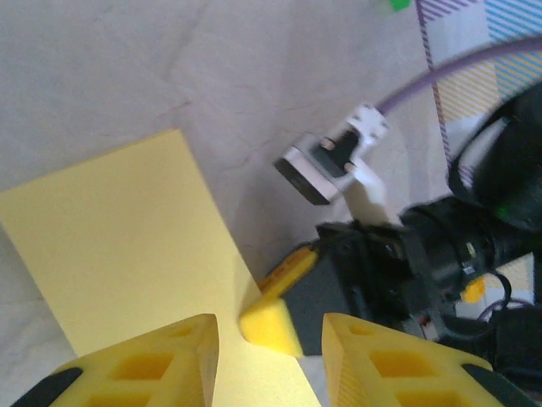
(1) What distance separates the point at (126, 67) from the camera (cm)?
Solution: 16.9 centimeters.
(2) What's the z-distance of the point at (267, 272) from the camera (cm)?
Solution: 23.4 centimeters.
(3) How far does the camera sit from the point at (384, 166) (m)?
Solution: 0.386 meters.
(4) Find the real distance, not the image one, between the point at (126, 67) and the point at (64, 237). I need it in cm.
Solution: 8.9 centimeters.
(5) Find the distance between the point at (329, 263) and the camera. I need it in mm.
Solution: 184 millimeters.
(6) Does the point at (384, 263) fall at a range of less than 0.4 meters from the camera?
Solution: Yes.
